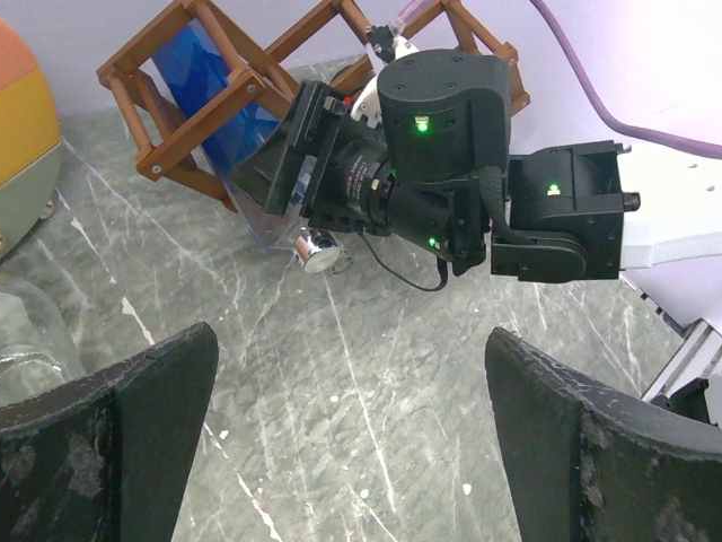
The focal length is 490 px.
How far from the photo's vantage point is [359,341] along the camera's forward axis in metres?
0.544

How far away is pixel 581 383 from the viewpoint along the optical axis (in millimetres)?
96

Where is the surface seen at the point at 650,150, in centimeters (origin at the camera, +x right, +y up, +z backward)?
(17.1, 7.1, -28.3)

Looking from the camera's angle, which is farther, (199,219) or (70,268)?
(199,219)

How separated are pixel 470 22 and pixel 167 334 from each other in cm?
48.9

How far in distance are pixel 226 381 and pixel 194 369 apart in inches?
14.57

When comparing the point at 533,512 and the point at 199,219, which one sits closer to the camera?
the point at 533,512

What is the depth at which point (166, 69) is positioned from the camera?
1.541 ft

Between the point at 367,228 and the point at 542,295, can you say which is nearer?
the point at 367,228

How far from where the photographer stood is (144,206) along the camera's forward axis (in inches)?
22.39

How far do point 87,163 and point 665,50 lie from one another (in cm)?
73.2

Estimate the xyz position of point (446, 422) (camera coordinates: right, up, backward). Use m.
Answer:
(0.091, -0.162, -0.516)

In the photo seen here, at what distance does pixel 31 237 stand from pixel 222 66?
0.889ft

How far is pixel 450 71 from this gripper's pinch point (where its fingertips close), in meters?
0.172

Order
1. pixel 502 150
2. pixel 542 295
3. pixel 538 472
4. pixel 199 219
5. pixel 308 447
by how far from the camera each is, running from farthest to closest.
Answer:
pixel 542 295 → pixel 199 219 → pixel 308 447 → pixel 502 150 → pixel 538 472

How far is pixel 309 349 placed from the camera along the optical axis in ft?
1.713

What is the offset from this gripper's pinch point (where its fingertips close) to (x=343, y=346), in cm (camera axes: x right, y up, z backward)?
(-1.6, -6.4, -38.6)

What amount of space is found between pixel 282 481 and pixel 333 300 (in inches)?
8.01

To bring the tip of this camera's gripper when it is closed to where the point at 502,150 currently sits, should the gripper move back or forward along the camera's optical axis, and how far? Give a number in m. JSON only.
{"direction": "forward", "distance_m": 0.116}

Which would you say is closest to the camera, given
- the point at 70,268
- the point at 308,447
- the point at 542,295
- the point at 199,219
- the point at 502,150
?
the point at 502,150

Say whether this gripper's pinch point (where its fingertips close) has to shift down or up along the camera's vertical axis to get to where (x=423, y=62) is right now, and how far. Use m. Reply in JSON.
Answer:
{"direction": "up", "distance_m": 0.133}

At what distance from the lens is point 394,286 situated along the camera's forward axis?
0.602 meters

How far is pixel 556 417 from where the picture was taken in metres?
0.091

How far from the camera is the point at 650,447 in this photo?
6.1 centimetres

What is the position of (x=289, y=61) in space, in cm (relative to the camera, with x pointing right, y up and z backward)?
(-11.4, 33.5, -78.1)

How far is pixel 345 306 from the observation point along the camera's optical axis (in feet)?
1.855
